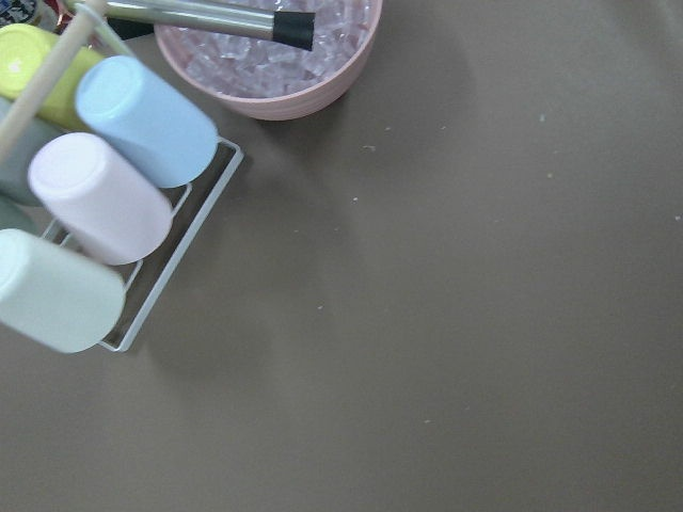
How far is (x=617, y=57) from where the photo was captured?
0.48m

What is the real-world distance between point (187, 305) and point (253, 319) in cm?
6.6

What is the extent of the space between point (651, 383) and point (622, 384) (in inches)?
0.90

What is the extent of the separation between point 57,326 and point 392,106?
0.35 meters

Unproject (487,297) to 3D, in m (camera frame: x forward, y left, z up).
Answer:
(0.440, -0.129, -0.034)

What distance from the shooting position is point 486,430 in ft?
1.36

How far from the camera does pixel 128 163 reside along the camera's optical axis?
35.8cm

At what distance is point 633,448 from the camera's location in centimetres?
39.7

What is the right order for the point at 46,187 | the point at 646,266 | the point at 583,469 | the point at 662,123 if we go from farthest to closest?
1. the point at 662,123
2. the point at 646,266
3. the point at 583,469
4. the point at 46,187

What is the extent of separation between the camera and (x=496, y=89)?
48.5 cm

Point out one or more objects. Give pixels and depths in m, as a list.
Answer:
- pink bowl (272, 53): 0.490 m

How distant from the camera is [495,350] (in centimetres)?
42.9

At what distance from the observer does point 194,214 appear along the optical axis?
1.593 feet

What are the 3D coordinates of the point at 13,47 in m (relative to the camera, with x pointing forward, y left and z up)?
(0.344, 0.229, 0.148)

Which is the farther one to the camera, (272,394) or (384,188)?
(384,188)

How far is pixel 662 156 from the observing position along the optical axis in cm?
45.2

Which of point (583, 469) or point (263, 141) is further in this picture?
point (263, 141)

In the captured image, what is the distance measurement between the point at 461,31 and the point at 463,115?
0.310 feet
